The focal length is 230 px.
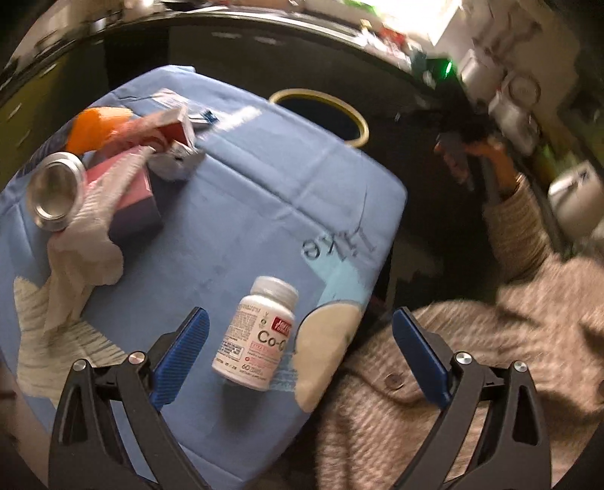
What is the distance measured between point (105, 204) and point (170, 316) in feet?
0.358

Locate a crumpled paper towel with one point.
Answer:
(82,240)

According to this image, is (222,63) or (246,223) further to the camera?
(222,63)

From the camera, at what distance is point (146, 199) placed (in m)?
0.160

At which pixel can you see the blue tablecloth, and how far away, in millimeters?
[245,211], 239 millimeters

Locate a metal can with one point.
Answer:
(54, 195)

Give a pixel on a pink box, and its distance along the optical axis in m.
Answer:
(132, 199), 0.153 m

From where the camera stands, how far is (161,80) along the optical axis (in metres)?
0.294

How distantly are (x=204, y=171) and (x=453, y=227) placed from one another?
1.210 metres

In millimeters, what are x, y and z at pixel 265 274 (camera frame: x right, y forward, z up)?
(-32, 214, -26)

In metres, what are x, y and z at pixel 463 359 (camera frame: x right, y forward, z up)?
(0.061, 0.063, -0.042)

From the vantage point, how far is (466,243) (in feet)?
3.480

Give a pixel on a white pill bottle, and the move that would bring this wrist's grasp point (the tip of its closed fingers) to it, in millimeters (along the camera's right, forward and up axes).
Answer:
(257, 335), offset (-28, 13, -23)

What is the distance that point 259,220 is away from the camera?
0.783ft

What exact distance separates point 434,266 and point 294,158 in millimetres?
1246

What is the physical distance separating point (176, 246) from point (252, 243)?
0.250 feet

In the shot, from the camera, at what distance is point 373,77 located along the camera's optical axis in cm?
59.0

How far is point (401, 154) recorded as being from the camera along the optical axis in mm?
821

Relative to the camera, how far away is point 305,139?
12.59 inches

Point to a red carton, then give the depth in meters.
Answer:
(165, 127), 0.185 meters

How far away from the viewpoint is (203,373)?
16.1cm

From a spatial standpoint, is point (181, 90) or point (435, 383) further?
point (181, 90)

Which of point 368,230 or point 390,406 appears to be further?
point 368,230
